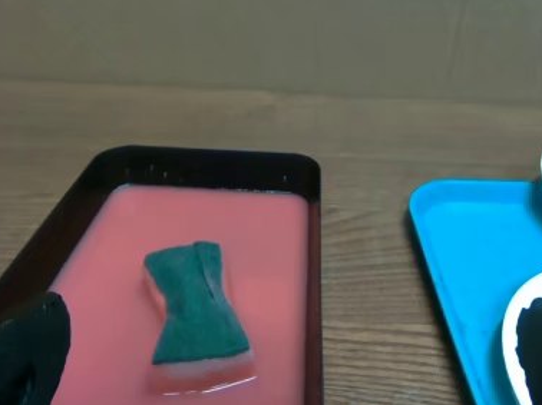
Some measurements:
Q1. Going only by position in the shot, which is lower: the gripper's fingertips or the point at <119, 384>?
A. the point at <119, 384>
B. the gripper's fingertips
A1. A

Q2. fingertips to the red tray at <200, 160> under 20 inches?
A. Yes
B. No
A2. A

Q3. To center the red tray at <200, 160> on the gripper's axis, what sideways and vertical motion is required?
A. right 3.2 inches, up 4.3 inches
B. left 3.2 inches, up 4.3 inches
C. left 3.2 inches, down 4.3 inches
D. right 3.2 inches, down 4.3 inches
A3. C

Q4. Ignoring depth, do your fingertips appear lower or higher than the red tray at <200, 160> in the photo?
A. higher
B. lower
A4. B

